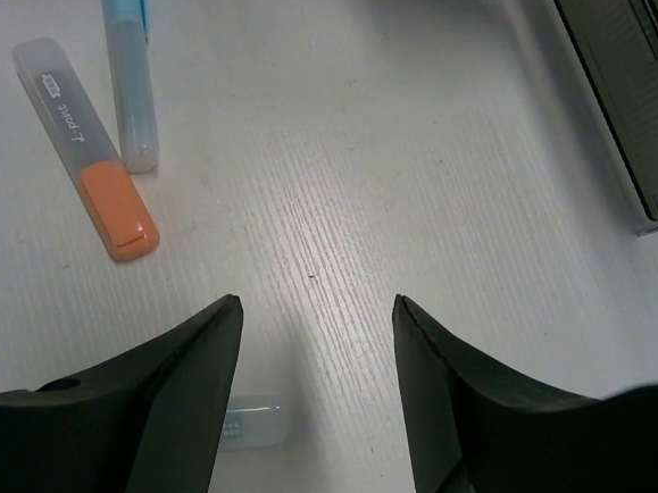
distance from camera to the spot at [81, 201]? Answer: 220 mm
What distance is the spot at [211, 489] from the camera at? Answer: 204 mm
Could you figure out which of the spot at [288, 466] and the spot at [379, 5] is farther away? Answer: The spot at [379, 5]
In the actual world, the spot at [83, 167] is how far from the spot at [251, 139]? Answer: 83 mm
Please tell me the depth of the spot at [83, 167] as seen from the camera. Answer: 211 mm
